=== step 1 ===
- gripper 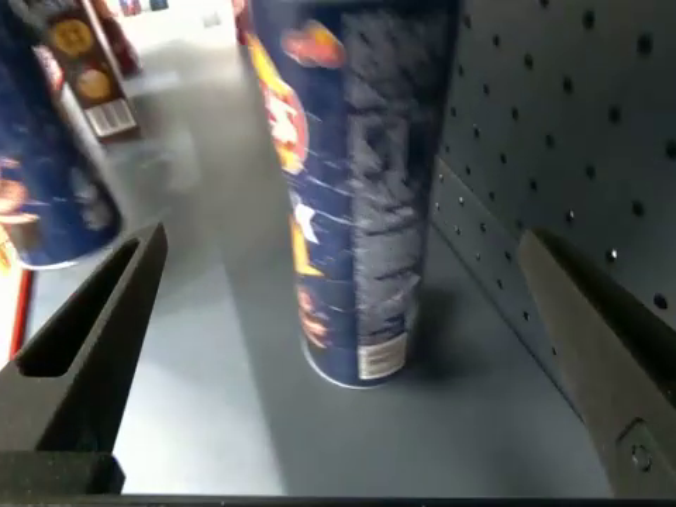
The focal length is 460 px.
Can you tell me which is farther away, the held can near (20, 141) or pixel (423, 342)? It would be pixel (423, 342).
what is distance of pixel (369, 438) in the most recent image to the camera It's 25.1 cm away.
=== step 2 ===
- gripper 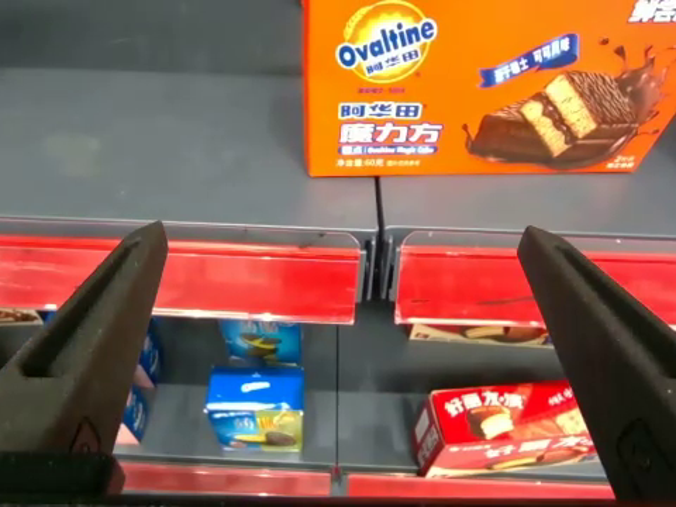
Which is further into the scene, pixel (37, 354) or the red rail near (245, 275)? Probably the red rail near (245, 275).
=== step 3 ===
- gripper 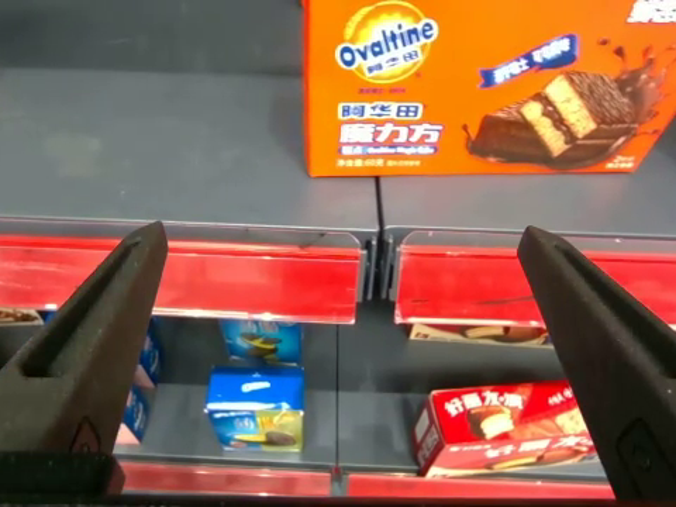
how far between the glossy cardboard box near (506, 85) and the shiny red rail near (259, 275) About 15.4 cm apart.
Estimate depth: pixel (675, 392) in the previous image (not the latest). Looks like 7.7 cm.
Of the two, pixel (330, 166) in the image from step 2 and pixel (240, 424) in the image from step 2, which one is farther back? Pixel (240, 424) in the image from step 2 is further.
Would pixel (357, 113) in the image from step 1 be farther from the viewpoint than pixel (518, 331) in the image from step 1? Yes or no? no
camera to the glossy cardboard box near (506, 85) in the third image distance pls It's 23.0 cm away.
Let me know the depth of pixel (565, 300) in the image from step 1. It's about 10.2 cm away.
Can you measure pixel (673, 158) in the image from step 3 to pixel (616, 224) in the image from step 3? I'd say 7.8 cm.
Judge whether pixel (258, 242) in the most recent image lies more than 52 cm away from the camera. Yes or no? no
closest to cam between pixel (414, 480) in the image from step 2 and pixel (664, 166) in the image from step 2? That would be pixel (664, 166) in the image from step 2.
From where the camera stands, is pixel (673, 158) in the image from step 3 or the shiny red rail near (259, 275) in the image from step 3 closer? The shiny red rail near (259, 275) in the image from step 3 sits closer.
